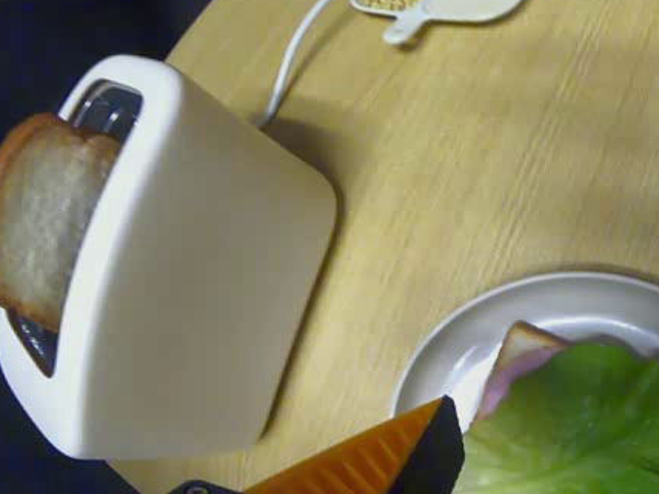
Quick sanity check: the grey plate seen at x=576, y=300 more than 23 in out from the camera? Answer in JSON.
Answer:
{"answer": false}
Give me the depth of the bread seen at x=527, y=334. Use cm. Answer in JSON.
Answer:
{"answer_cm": 25.5}
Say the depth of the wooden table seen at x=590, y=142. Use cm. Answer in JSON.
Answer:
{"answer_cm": 27.8}
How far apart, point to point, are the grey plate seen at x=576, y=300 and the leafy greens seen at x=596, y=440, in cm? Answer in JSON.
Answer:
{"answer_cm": 8.9}
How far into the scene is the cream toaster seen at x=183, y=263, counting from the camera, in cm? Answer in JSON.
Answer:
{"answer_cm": 23.4}
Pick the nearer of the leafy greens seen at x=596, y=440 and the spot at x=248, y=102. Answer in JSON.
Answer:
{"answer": "leafy greens seen at x=596, y=440"}
